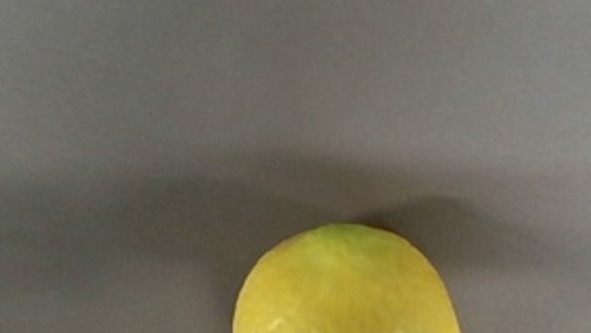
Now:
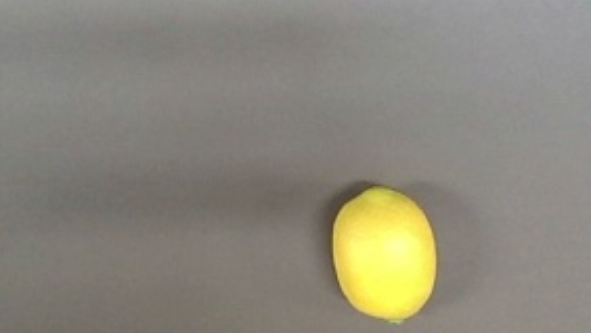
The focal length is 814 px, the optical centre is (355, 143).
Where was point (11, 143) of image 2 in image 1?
out of view
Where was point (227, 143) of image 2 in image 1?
out of view
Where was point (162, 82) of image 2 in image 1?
out of view
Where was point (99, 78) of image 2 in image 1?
out of view
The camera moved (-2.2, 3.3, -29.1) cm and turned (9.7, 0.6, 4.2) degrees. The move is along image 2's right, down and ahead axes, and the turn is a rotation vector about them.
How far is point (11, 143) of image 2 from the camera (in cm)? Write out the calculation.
Match in image 1: out of view, so can't triangulate
Depth ≈ 52.1 cm
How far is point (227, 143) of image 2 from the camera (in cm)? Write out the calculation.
Match in image 1: out of view, so can't triangulate
Depth ≈ 51.4 cm
